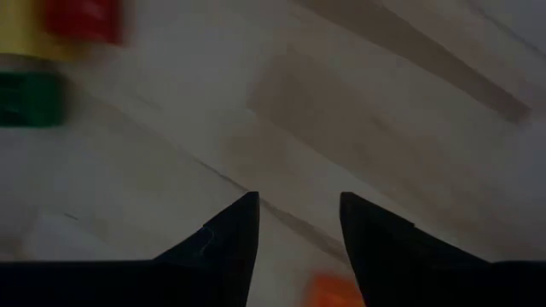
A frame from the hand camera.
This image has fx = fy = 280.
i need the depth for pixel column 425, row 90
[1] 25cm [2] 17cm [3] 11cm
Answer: [2]
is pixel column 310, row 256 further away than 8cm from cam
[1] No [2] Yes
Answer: [2]
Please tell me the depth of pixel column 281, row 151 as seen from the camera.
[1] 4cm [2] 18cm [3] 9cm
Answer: [2]
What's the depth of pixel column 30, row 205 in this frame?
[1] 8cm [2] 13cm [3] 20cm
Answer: [3]
